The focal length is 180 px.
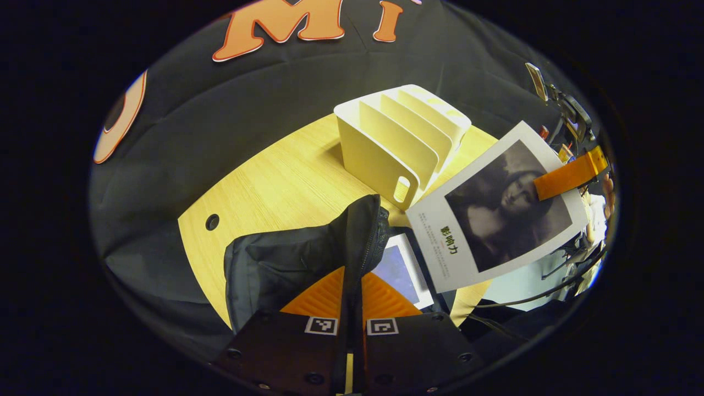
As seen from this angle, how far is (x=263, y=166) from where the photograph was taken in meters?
0.490

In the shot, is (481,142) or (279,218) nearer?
(279,218)

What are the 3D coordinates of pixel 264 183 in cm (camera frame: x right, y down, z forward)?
(-24.3, -5.6, 45.4)

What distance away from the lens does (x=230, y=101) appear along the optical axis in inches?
11.76

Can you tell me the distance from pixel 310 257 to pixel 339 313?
236 millimetres

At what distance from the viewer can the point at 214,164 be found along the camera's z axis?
1.329 ft

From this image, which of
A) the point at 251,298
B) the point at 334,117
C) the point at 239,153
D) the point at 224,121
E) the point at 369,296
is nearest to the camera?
the point at 369,296

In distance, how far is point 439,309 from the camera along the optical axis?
23.7 cm

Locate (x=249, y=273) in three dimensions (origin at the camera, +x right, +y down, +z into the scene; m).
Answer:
(-0.191, 0.155, 0.267)

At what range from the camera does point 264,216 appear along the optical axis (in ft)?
1.305

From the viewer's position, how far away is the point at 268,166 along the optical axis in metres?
0.489

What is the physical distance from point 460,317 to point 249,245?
1.579 feet

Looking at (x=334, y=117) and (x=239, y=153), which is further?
(x=334, y=117)

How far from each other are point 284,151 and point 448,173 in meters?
0.516

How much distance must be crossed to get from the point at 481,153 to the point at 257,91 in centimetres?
76.2

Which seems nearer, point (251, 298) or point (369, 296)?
point (369, 296)

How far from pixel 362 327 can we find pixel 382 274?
0.242 metres

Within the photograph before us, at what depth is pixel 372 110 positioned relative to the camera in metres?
0.344

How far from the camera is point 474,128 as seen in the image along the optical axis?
22.45 inches

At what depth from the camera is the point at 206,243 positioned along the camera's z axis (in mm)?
351

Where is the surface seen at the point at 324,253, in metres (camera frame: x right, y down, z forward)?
(-0.047, 0.108, 0.302)

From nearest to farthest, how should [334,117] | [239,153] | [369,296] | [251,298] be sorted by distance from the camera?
[369,296], [251,298], [239,153], [334,117]

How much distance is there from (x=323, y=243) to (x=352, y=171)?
0.230 meters
